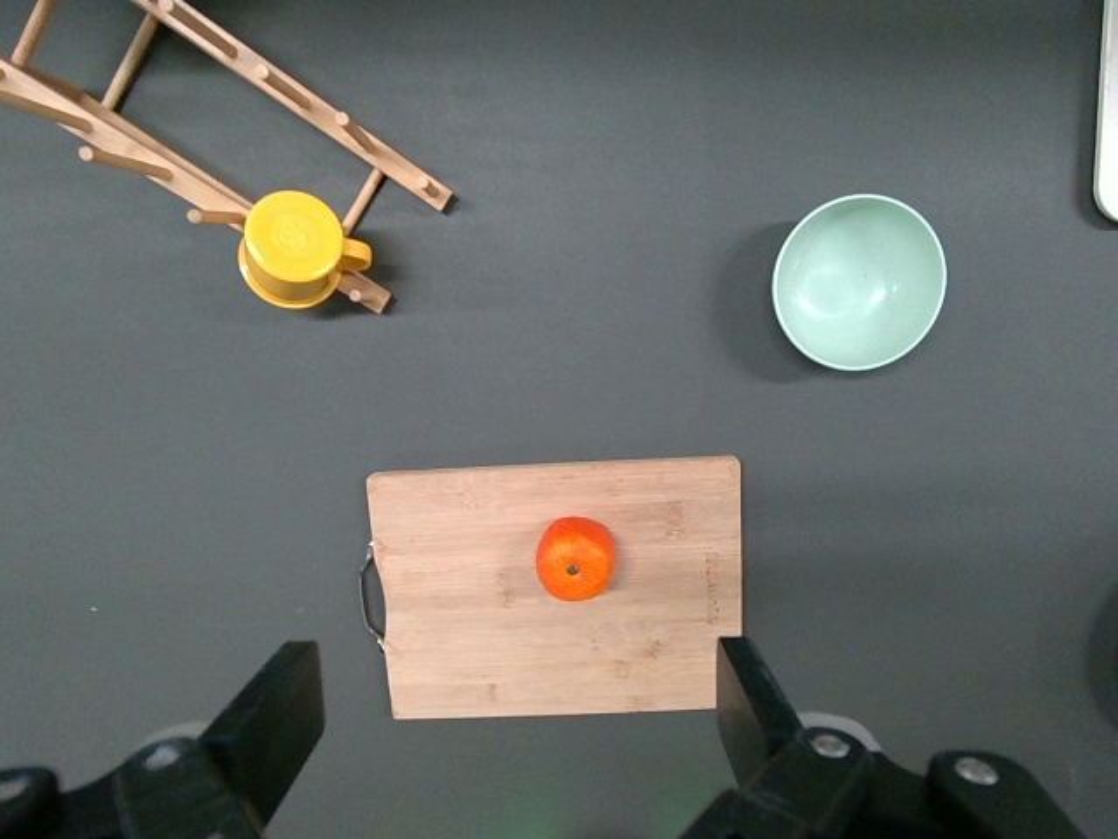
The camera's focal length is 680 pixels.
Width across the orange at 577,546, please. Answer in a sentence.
I'd say 2.5 inches.
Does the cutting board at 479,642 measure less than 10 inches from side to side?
No.
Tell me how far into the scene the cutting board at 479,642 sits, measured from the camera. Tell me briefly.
24.7 inches, roughly.
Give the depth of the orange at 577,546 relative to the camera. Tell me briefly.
Approximately 21.8 inches.
